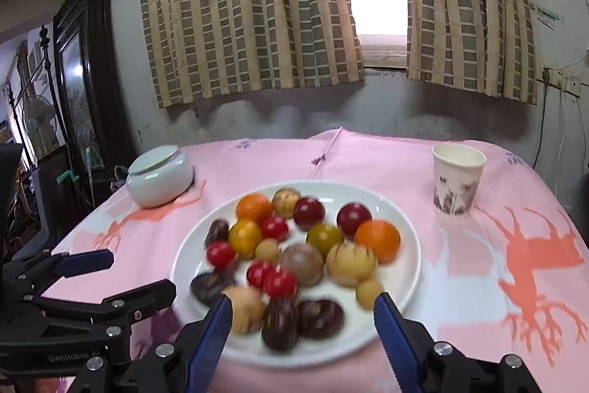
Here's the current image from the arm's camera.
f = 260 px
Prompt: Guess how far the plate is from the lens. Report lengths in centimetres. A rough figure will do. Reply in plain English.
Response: The plate sits about 22cm away.

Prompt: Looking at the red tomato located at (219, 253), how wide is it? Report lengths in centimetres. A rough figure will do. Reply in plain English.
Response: Just about 3cm.

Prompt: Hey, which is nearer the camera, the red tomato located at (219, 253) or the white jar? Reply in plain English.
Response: Looks like the red tomato.

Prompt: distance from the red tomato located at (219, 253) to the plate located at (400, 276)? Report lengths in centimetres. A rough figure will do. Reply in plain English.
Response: Looks like 18cm.

